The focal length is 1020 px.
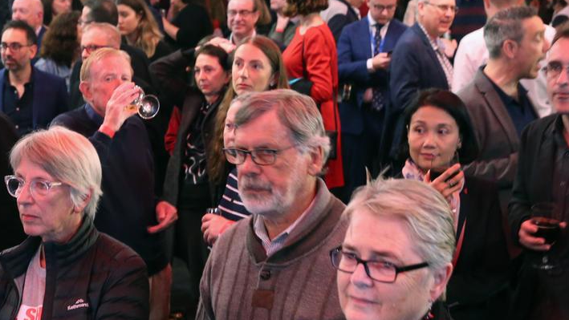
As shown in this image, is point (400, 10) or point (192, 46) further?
point (400, 10)

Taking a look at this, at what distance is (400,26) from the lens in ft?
18.2

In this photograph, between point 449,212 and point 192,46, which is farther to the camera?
point 192,46

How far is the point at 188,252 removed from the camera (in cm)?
450

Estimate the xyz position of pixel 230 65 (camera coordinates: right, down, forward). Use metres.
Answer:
(-0.23, -0.40, 4.36)

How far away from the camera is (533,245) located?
287cm

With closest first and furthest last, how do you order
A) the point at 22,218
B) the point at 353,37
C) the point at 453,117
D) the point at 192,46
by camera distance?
the point at 22,218 → the point at 453,117 → the point at 353,37 → the point at 192,46

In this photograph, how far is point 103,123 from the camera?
3.59 metres

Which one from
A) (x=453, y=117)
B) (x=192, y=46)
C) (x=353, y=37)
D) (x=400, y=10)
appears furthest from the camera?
(x=400, y=10)

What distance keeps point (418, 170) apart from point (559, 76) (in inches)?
20.0

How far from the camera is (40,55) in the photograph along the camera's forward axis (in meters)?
5.87

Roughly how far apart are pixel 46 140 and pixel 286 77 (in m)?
1.54

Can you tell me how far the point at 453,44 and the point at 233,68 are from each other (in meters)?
1.79

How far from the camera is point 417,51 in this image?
4851mm

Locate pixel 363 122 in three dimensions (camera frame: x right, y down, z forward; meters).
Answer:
(0.43, -0.20, 5.54)

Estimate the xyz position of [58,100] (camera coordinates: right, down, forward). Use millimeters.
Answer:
(-1122, -295, 5023)

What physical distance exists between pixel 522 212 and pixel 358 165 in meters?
2.55

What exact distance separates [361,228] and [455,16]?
447cm

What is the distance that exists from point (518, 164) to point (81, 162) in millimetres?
1352

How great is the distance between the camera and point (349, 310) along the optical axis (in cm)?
181

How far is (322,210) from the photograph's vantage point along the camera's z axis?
7.96 ft

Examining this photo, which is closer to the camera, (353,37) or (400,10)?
(353,37)

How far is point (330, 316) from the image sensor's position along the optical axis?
228 centimetres
